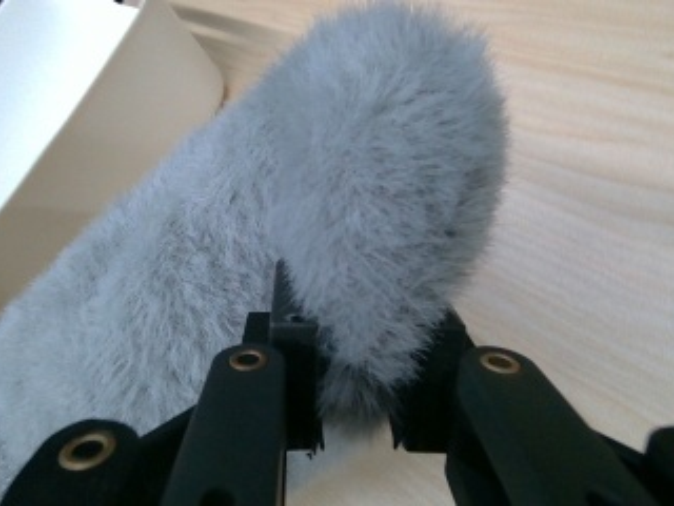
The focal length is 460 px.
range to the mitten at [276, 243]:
101 millimetres
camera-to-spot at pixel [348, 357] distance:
81 millimetres
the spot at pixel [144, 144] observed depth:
298 millimetres
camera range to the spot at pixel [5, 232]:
246 millimetres
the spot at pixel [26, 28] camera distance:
369 millimetres
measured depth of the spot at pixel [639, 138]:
219 millimetres
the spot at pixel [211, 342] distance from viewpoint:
107 millimetres
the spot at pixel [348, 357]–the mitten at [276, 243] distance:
33 millimetres
